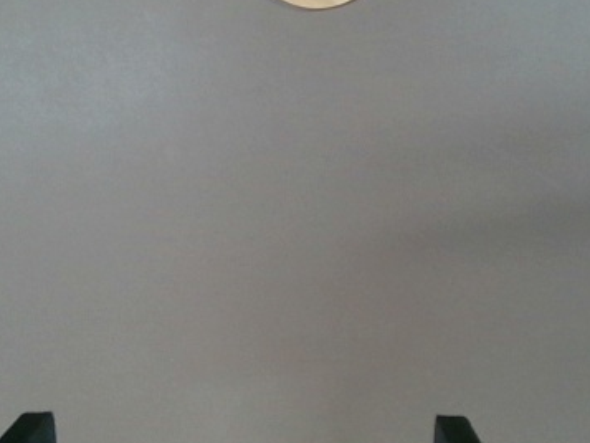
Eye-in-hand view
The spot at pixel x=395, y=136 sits 61.8 cm from the camera.
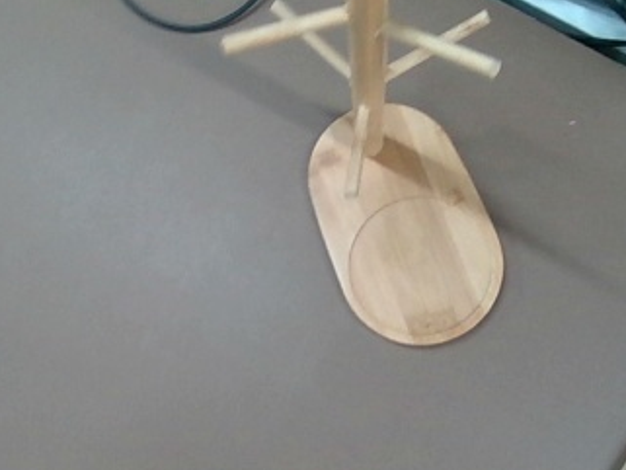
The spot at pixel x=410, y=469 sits 62.1 cm from the camera.
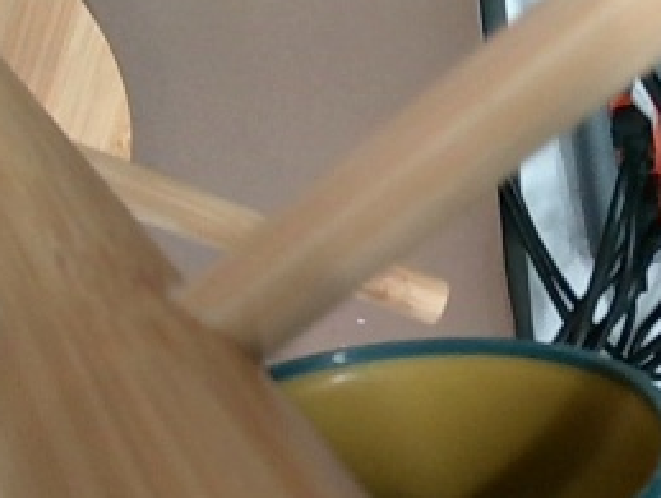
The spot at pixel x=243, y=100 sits 34.4 cm from the camera.
